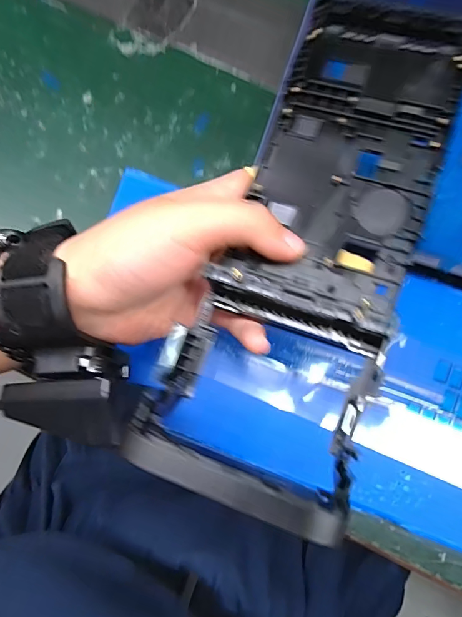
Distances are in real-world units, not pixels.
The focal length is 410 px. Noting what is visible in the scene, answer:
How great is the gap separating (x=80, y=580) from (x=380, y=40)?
288mm

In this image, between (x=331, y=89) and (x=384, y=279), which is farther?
(x=331, y=89)

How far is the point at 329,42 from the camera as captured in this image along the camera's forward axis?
0.196m

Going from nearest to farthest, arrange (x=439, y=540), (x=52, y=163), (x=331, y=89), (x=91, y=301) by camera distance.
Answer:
(x=91, y=301), (x=331, y=89), (x=439, y=540), (x=52, y=163)

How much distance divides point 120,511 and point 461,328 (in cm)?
28.6

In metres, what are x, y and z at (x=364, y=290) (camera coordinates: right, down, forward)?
(0.054, -0.007, 0.170)

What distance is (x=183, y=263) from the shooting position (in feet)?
0.536

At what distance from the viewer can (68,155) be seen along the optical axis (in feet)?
0.978

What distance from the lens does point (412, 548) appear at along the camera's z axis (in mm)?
241

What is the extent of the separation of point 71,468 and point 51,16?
1.200 ft

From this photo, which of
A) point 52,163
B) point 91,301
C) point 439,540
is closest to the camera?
point 91,301

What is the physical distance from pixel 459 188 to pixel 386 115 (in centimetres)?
13.8

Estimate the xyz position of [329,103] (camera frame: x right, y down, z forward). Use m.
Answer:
(0.043, -0.090, 0.189)

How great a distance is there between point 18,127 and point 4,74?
4.8 centimetres

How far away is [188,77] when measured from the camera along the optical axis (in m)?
0.314

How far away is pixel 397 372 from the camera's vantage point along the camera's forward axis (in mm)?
258

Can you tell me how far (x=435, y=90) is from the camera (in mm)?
187

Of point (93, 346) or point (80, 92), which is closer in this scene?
point (93, 346)

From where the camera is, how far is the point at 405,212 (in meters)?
0.175

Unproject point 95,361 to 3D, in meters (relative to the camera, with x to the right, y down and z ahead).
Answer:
(-0.062, 0.024, 0.185)

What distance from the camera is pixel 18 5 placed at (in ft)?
1.068

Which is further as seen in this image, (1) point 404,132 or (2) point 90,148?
(2) point 90,148
